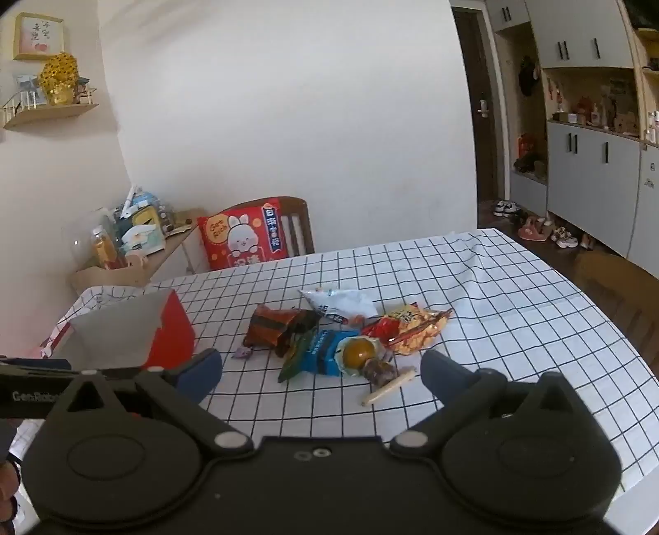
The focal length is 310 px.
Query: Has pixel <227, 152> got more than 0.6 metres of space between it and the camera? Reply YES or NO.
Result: YES
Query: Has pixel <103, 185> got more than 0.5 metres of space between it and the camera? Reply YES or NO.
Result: YES
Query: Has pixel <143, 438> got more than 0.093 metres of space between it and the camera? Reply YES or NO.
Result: NO
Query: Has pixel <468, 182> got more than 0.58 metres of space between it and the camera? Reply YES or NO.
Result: YES
